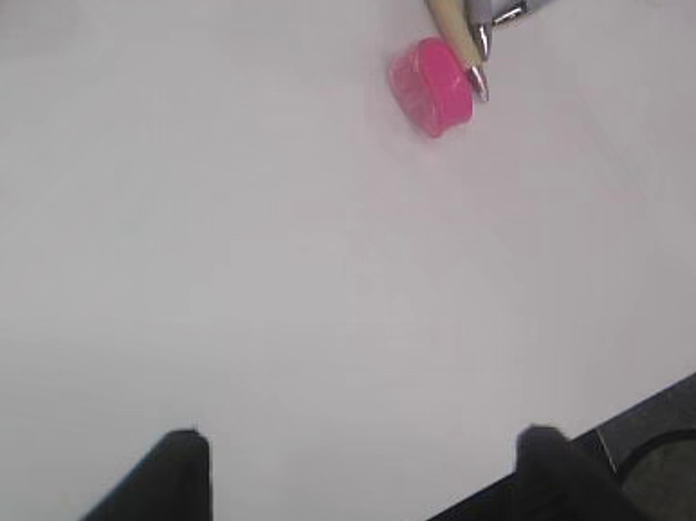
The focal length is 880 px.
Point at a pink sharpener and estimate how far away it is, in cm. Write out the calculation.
Pixel: (428, 80)
Endpoints: (410, 48), (452, 126)
Apparent size = sqrt((452 - 410)^2 + (126 - 48)^2) = 89 px
Real size: about 3.6 cm
Distance from the camera = focal length * real size / apparent size = 880 * 3.6 / 89 = 35.6 cm
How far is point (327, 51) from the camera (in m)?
0.384
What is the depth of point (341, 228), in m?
0.380
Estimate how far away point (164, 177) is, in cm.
36.3
